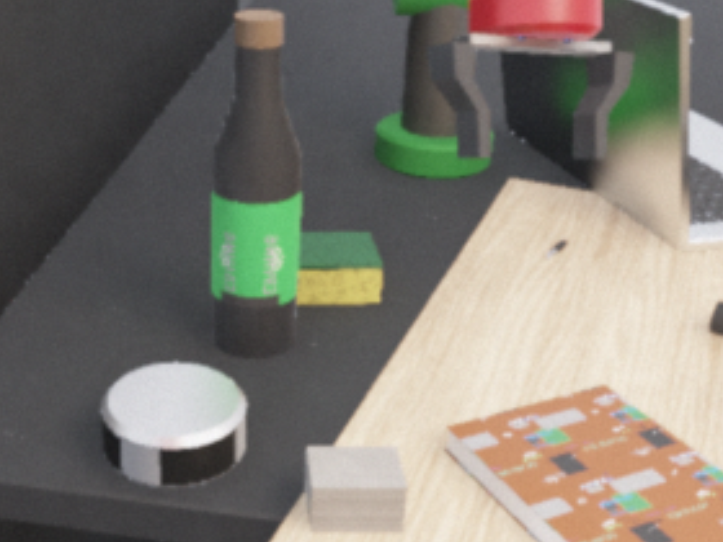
whats closer to the camera the laptop near 654,145 or the can near 174,424
A. the laptop B. the can
Answer: B.
In this picture, how far from the camera is the sponge near 339,269?
A. 0.791 m B. 4.599 m C. 2.558 m D. 1.422 m
Answer: A.
How far back from the lens is the point at 282,207?
A. 0.325 m B. 0.685 m
Answer: B.
How much distance separates the camera from the bottle near 256,202?
A. 0.398 m B. 0.675 m
Answer: B.
